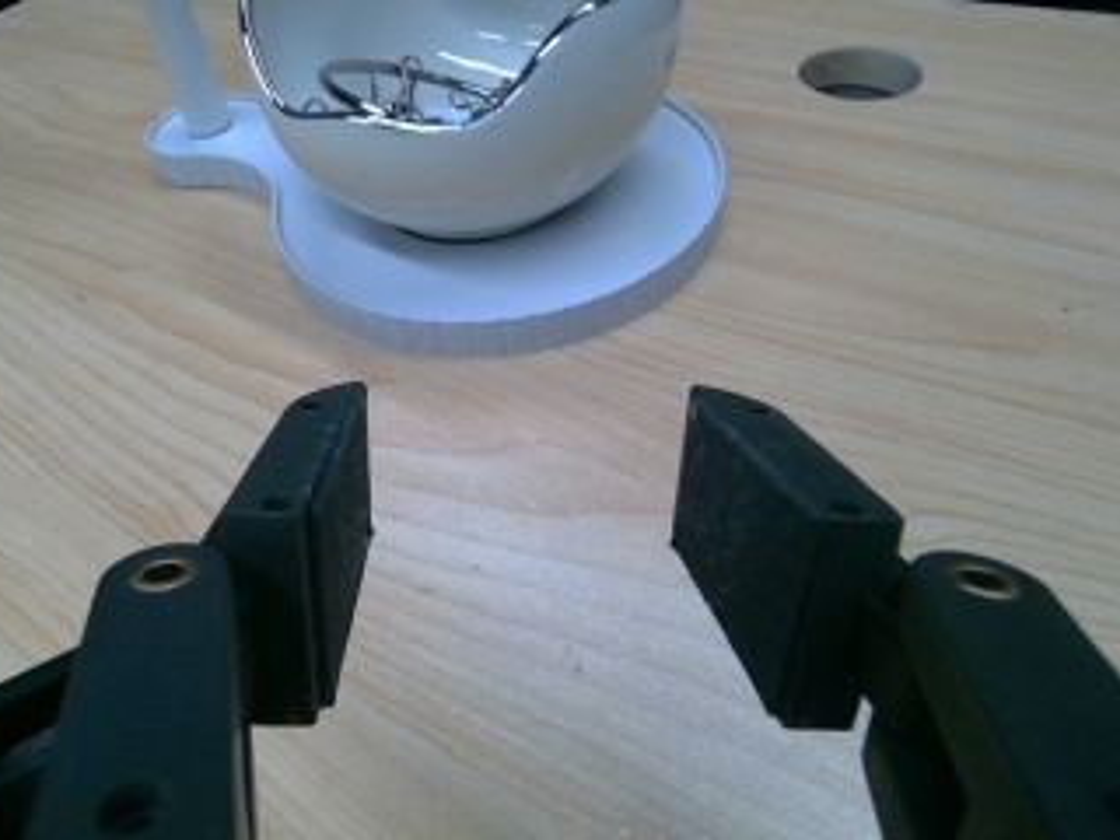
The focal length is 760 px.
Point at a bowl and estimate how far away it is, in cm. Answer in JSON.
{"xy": [533, 78], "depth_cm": 19.4}
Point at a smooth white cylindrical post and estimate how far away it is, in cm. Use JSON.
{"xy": [190, 85], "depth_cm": 32.4}
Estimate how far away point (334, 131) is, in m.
0.213
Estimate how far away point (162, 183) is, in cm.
34.3
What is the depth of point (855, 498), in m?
0.074
